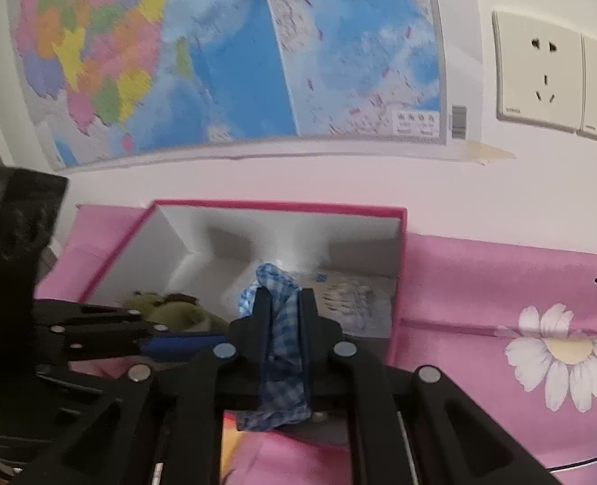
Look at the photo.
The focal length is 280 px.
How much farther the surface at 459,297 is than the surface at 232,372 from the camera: 6.5 in.
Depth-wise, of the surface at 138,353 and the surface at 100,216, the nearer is the surface at 138,353.
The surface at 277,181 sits 11.5 in from the camera.
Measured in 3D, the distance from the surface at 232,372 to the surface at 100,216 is 22.2 in.
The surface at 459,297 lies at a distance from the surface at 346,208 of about 5.9 in.
